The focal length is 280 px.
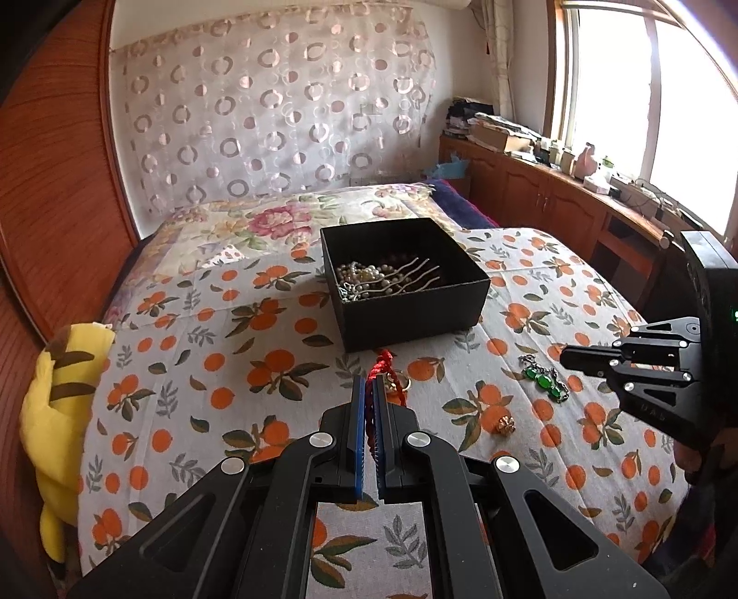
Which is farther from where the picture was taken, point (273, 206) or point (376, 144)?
point (376, 144)

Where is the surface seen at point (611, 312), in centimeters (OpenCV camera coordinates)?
(32.7, -0.2, 27.9)

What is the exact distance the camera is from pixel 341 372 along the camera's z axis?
0.734 ft

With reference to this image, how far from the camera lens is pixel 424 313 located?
22.5 cm

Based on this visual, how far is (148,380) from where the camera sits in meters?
0.204

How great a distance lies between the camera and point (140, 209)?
152.7 cm

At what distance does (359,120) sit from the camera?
1.710 meters

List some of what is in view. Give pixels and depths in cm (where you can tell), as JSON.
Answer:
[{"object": "black open box", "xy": [406, 281], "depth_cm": 29.0}, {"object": "yellow plush toy", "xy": [55, 414]}, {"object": "wooden wardrobe", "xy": [50, 184]}, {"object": "patterned curtain", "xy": [276, 115], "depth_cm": 151.7}]

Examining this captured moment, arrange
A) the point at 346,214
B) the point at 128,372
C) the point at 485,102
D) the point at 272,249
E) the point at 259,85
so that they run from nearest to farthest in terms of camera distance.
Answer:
the point at 128,372, the point at 272,249, the point at 346,214, the point at 259,85, the point at 485,102

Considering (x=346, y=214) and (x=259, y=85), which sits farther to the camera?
(x=259, y=85)

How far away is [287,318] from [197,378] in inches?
4.12

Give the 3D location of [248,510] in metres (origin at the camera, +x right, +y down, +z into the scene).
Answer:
(-0.031, 0.051, 0.056)

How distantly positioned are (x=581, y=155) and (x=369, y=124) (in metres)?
1.453

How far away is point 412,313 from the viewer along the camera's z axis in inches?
8.73

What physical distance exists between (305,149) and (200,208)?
38.36 inches

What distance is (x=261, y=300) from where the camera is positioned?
288 millimetres

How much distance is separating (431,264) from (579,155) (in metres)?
1.588

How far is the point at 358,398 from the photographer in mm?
101
